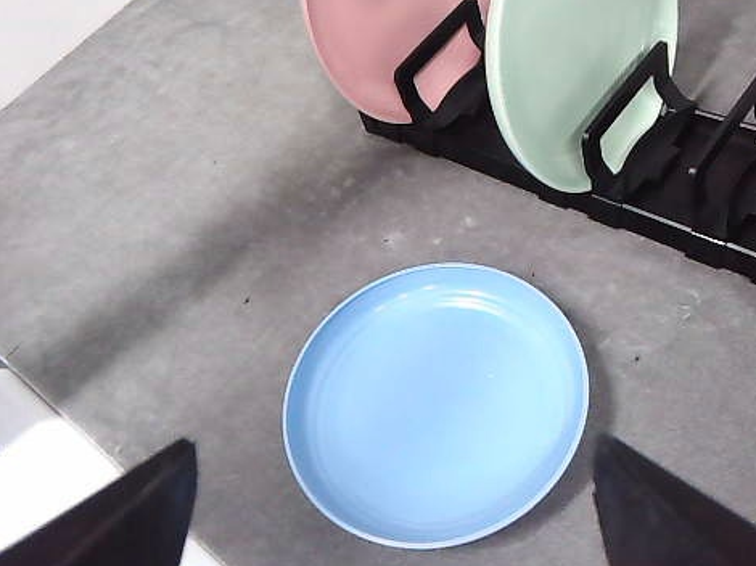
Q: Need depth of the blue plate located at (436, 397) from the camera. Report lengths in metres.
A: ~0.477m
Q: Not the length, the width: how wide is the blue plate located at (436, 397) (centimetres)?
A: ~19.4cm
